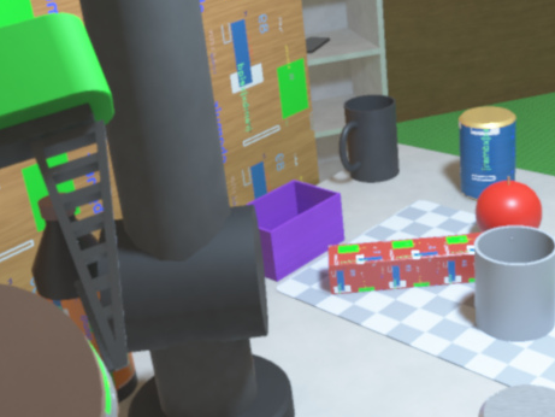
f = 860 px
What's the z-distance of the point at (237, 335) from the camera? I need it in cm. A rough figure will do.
roughly 69cm
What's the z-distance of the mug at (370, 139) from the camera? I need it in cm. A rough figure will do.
roughly 120cm
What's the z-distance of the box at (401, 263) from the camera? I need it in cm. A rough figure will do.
roughly 94cm
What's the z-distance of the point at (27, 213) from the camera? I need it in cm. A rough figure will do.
roughly 111cm
